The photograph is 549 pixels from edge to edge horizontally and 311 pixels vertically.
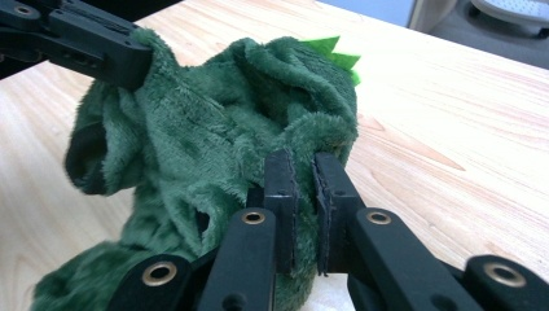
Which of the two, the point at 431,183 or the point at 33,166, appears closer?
the point at 431,183

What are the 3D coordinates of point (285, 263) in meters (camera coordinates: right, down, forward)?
(0.003, 0.029, 0.075)

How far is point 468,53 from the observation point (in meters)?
0.329

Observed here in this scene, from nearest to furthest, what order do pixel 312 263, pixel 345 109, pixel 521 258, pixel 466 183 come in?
pixel 312 263 → pixel 345 109 → pixel 521 258 → pixel 466 183

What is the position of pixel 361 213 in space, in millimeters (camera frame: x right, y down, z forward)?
(22, 15, 72)

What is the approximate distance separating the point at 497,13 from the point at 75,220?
188.9 centimetres

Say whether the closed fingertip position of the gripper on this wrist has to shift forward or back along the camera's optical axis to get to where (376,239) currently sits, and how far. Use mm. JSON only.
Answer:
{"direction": "back", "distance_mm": 50}

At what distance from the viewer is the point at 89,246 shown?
20.7 centimetres

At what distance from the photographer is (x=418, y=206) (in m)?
0.210

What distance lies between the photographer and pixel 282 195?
0.243 ft

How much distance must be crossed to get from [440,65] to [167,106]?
0.315 m

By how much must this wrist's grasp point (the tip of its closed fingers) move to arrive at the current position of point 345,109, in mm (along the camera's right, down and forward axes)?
(21, -26, 5)

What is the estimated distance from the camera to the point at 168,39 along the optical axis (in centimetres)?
39.9

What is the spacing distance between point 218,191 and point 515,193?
0.758 feet

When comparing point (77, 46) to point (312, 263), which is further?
point (77, 46)

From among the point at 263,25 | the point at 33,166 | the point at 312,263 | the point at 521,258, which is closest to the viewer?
the point at 312,263

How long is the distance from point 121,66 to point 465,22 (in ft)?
5.987

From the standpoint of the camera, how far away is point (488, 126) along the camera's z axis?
256mm

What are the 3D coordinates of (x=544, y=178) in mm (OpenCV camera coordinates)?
(211, 18, 218)

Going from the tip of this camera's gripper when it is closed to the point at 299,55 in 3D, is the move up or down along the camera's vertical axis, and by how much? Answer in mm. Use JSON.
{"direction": "up", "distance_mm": 58}

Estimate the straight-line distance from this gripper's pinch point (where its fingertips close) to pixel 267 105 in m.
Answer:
0.053

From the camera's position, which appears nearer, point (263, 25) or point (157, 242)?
point (157, 242)

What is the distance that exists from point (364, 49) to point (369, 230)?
33.3 cm

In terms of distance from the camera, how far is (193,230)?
11.8cm

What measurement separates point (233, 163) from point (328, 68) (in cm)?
7.1

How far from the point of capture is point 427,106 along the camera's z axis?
0.277 metres

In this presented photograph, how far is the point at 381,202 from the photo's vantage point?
0.214 m
